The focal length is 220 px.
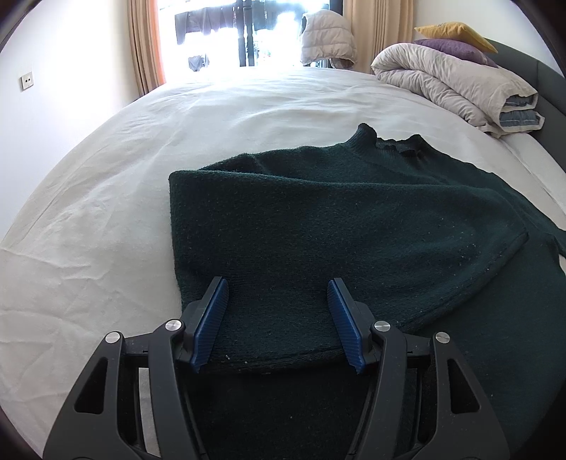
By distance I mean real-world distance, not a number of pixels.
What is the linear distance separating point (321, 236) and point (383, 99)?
614mm

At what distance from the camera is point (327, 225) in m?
0.156

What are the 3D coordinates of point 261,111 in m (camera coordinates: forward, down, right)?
(0.357, -0.210, -0.029)

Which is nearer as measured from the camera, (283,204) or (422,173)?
(283,204)

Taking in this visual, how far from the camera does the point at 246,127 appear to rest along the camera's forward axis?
301 millimetres

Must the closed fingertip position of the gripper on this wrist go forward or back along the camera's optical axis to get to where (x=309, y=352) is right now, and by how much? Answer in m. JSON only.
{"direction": "back", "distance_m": 0.030}

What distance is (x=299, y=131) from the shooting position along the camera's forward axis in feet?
0.964

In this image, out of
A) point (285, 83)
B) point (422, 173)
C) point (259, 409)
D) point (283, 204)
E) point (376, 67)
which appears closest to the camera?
point (259, 409)

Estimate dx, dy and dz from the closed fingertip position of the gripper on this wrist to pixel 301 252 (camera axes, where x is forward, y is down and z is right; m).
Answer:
(0.012, -0.017, 0.016)

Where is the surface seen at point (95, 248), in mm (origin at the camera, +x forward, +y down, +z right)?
(144, 20, -164)

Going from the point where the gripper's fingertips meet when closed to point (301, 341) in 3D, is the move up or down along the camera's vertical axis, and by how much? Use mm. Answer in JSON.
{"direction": "down", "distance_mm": 28}

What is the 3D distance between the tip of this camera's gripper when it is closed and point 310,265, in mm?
24

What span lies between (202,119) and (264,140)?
0.505 feet

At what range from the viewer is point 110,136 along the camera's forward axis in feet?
1.091

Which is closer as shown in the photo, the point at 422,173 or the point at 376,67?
the point at 422,173

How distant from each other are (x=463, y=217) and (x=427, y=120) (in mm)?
429

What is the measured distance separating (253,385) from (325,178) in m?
0.178

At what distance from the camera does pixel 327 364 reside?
0.097 metres

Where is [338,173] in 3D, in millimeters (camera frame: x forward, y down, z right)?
(206, -53, 61)

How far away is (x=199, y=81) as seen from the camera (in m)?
0.688

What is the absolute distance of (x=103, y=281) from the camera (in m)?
0.124

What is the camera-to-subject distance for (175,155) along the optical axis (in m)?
0.247

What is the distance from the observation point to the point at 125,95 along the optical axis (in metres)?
1.328

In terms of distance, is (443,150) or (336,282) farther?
(443,150)

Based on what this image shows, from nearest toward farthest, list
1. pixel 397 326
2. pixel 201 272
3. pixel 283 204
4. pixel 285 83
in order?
pixel 397 326, pixel 201 272, pixel 283 204, pixel 285 83

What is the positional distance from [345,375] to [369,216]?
120 millimetres

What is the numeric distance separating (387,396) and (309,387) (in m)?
0.062
